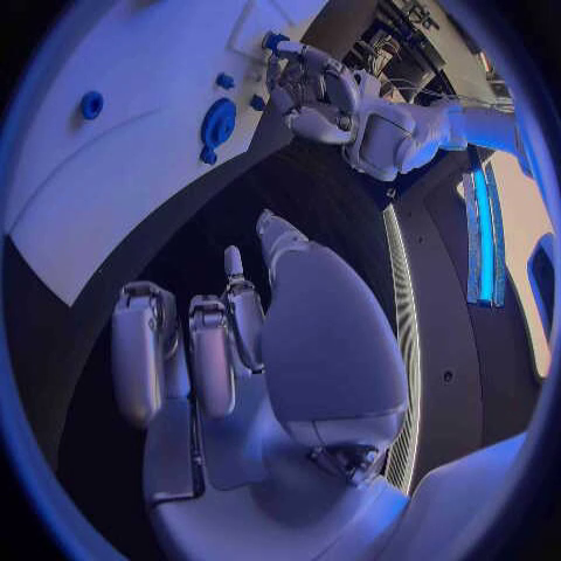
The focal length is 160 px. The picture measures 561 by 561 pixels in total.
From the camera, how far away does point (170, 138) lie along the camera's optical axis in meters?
0.12

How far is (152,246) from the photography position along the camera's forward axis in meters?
0.23

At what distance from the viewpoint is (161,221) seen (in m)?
0.23

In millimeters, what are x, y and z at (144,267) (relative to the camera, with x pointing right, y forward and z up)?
(-239, 228, 20)

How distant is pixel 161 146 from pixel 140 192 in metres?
0.05

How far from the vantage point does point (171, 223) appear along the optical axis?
256mm

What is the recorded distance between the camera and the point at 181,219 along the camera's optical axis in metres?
0.28

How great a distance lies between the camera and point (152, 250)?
0.24 m

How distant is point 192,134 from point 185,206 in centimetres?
14.2

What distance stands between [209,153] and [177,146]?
5.9 cm

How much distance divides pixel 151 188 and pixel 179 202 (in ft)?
0.35

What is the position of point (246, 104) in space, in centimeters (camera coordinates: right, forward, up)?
(-5.0, 19.7, 23.4)

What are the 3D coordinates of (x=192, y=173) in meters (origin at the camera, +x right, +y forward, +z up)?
(-0.132, 0.207, 0.135)

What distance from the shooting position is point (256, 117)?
256 millimetres

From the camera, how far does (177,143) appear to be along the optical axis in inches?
5.46

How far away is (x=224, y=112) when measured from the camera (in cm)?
15.6
